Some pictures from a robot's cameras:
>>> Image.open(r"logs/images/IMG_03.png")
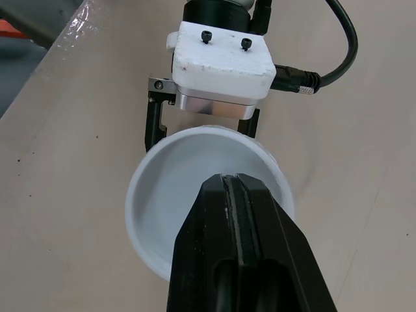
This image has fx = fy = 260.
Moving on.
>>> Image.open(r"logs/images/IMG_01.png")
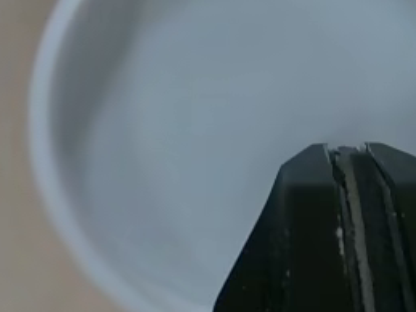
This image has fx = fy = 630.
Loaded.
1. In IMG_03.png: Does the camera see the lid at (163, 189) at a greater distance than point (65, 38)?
No
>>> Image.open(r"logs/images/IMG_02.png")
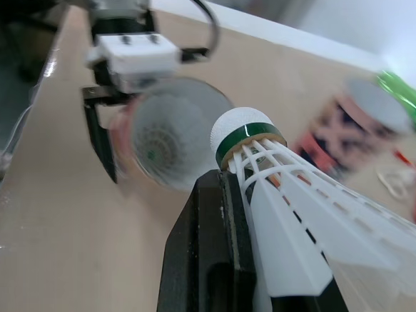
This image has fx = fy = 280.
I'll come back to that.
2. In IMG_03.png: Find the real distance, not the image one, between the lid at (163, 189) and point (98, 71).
About 0.186 meters
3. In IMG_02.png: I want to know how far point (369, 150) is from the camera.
About 0.263 meters
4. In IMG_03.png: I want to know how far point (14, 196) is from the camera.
About 0.217 meters
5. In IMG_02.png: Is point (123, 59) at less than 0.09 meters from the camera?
No
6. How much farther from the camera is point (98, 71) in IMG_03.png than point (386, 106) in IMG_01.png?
0.141 meters
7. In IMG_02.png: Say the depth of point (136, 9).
About 0.255 meters
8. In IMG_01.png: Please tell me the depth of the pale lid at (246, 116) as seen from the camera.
About 0.106 meters
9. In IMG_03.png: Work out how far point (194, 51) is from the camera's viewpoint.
About 0.112 meters
